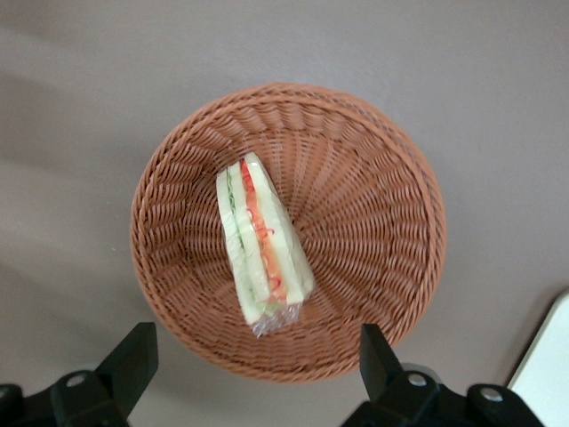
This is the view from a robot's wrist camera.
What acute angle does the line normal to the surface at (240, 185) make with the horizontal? Approximately 42°.
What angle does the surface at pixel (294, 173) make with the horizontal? Approximately 4°.
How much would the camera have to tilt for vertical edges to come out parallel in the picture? Approximately 76°.
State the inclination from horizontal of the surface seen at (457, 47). Approximately 0°.
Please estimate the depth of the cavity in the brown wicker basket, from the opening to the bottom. Approximately 4.5 cm.
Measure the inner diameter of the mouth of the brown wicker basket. Approximately 27.4 cm.
